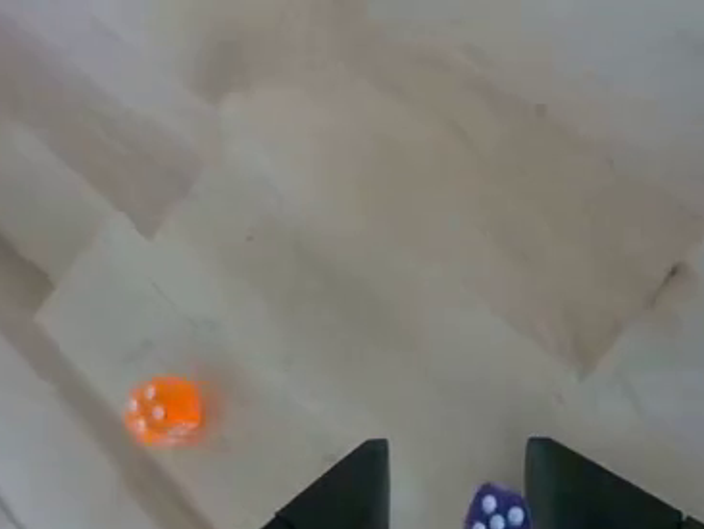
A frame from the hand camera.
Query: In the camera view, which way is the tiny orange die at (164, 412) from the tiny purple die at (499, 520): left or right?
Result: Left
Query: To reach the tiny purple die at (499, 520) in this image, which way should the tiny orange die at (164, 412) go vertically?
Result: Down
